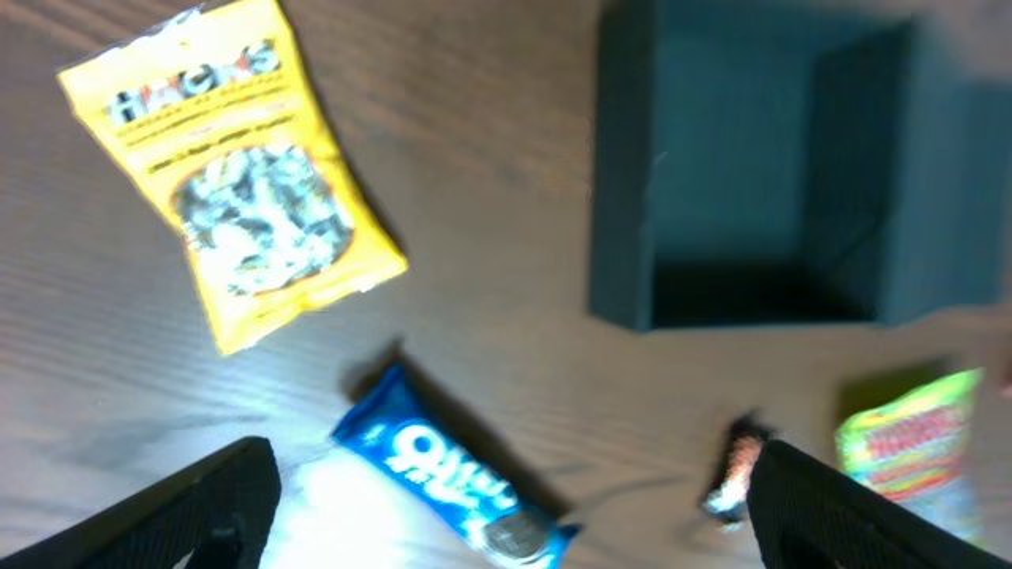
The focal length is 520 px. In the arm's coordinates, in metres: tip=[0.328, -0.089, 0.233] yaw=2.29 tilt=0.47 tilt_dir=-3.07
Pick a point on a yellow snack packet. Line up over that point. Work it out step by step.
Yellow snack packet: at (192, 97)
Spot straight below the gripper: (393, 306)
Error right in the picture ≈ -0.104 m
Error up in the picture ≈ 0.114 m
Picture right, in the arm's axes = (cos(yaw), sin(yaw)) = (cos(2.29), sin(2.29)) = (-0.659, 0.752)
Picture up, in the arm's axes = (-sin(yaw), cos(yaw)) = (-0.752, -0.659)
Move = error right · picture right + error up · picture up = -0.104 · (-0.659, 0.752) + 0.114 · (-0.752, -0.659) = (-0.017, -0.153) m
New position = tip + move = (0.328, -0.089) + (-0.017, -0.153) = (0.311, -0.242) m
Length of the move = √((-0.017)² + (-0.153)²) = 0.154 m
Lined up already (within 0.02 m)? 0.154 ≥ 0.02, so no
